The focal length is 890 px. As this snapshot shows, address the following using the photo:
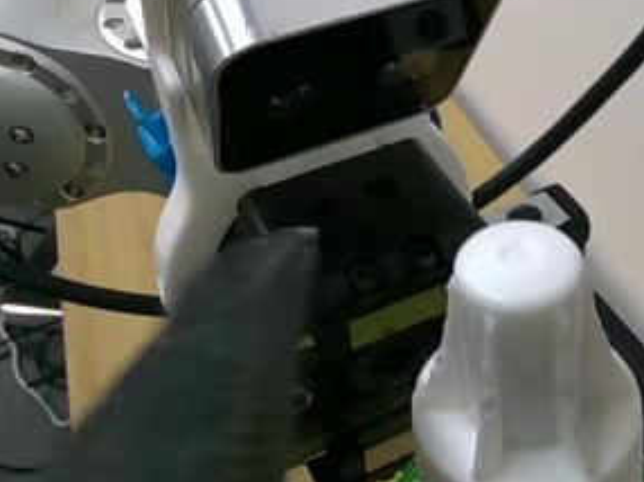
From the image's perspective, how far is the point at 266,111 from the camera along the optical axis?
0.144 metres

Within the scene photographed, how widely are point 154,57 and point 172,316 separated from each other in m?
0.081

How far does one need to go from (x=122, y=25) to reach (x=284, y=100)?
0.116 meters

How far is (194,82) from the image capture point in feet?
0.445

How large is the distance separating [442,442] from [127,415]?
0.048 m

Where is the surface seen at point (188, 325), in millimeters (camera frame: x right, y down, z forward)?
(-12, 7, 82)

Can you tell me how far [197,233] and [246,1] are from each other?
0.077 meters

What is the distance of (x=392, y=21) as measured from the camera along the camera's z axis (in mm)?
127

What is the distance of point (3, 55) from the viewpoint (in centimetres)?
23.5

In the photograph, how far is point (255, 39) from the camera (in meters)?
0.120

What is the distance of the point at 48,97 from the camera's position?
0.239 metres

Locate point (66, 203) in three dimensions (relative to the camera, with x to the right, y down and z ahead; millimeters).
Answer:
(-74, -11, 269)

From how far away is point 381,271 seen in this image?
160 mm

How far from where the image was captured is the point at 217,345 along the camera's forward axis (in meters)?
0.080

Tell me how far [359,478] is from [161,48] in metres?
0.094

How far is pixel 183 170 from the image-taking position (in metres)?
0.180

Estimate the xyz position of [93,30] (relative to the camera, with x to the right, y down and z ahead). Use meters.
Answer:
(-0.060, -0.056, 0.239)
